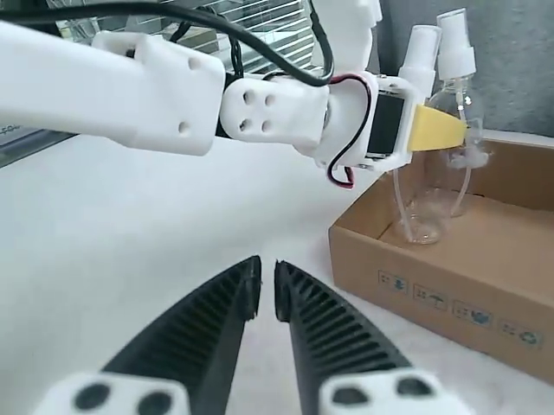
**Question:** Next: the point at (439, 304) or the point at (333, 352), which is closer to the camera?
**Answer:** The point at (333, 352)

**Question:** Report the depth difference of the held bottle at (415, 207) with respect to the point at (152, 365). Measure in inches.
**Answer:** 9.3 inches

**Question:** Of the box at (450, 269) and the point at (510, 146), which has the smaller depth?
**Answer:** The box at (450, 269)

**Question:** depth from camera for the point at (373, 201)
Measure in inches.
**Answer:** 11.1 inches

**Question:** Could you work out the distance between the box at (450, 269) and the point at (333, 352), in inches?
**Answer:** 5.1 inches

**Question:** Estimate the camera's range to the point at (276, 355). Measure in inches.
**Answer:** 9.0 inches

